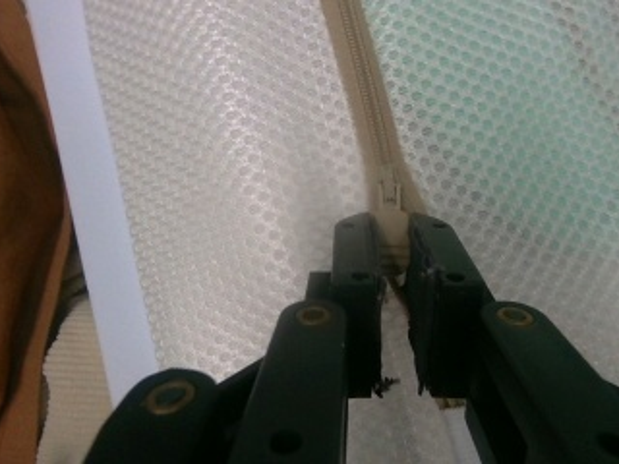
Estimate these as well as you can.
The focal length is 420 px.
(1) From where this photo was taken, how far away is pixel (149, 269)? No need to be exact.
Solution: approx. 14 centimeters
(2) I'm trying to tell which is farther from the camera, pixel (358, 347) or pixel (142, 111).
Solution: pixel (142, 111)
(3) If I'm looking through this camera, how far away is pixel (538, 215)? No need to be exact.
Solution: approx. 13 centimeters
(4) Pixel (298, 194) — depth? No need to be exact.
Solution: approx. 13 centimeters
